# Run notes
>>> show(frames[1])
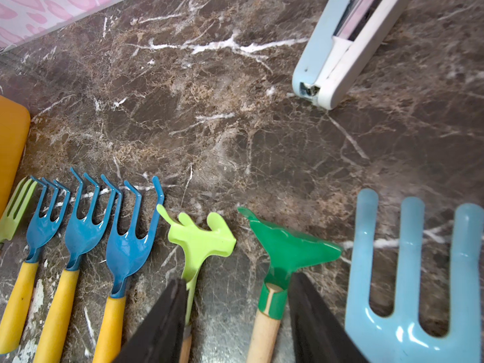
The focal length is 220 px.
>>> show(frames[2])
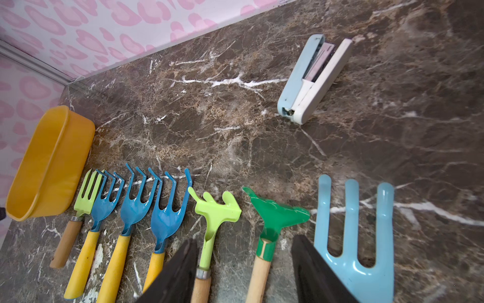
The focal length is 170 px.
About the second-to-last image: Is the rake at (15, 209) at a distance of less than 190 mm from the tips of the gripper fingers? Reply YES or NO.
NO.
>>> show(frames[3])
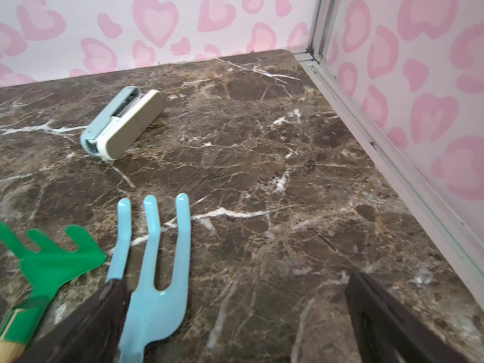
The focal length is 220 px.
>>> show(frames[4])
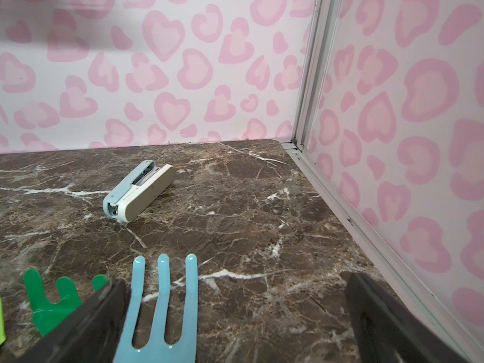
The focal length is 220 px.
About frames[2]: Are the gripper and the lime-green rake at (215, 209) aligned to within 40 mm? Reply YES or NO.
NO.
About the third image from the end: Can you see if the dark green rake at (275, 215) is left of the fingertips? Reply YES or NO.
NO.
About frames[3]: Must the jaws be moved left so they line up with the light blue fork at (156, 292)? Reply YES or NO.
YES.
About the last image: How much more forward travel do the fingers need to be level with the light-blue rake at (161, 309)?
About 62 mm.
